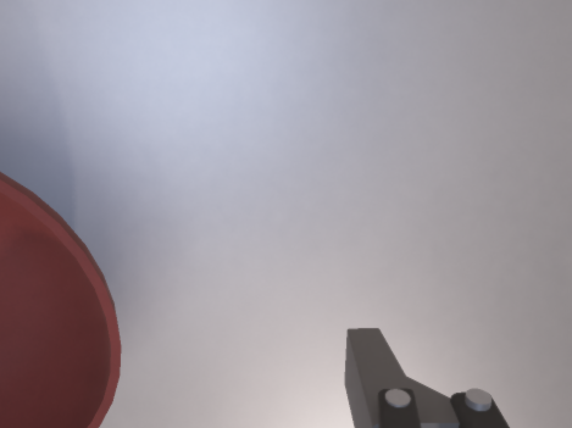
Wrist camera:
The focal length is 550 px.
jaw tips to pixel [159, 7] forward along the gripper's axis:
5.8 centimeters
wrist cam up-down from the tool axis to pixel [159, 7]:
7.9 centimeters up
TCP correction for pixel [61, 120]:
3.7 centimeters to the left, 4.7 centimeters up
distance camera to pixel [61, 120]:
17.0 centimeters
